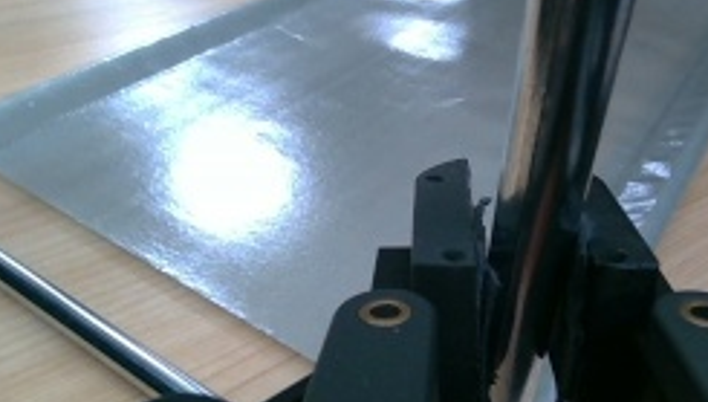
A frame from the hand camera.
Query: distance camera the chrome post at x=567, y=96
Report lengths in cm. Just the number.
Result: 7.2
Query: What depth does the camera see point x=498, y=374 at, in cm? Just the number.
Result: 9.2
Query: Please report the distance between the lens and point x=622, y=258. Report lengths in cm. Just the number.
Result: 7.6
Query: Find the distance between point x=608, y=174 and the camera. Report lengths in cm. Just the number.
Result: 25.3
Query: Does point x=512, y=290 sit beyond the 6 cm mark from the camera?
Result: yes
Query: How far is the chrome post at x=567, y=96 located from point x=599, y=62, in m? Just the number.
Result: 0.005
